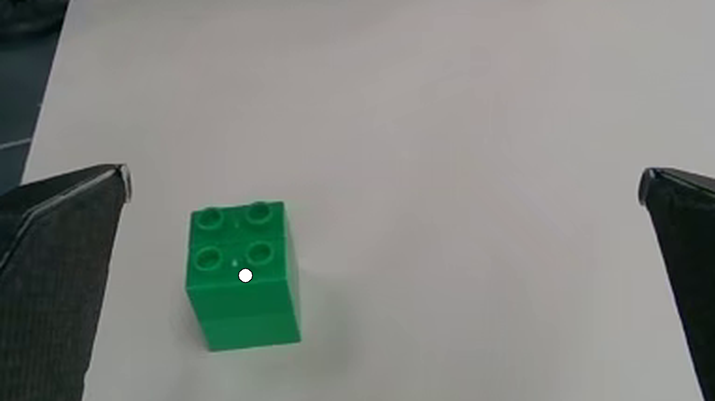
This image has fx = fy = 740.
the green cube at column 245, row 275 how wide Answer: Around 32 mm, I'd say.
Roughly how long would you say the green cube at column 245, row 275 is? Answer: About 46 mm.
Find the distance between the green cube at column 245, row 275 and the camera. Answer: I'd say 219 mm.
